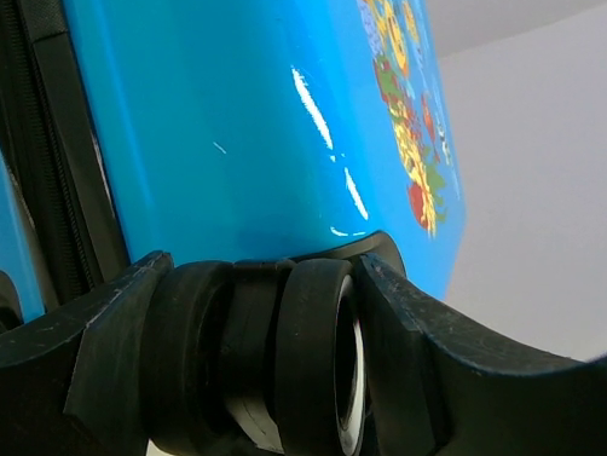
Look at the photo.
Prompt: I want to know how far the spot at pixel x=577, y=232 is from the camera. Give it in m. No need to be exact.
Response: I'd estimate 0.75 m.

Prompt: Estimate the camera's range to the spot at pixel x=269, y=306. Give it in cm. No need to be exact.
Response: Looks like 12 cm.

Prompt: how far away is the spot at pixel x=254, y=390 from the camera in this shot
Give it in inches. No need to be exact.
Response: I'd say 4 in.

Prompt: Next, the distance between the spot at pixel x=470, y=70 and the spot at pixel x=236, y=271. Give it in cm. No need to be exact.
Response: I get 87 cm.

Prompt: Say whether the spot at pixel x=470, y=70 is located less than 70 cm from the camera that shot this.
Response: no

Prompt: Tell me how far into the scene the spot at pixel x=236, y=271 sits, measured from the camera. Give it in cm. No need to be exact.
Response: I'd say 13 cm.

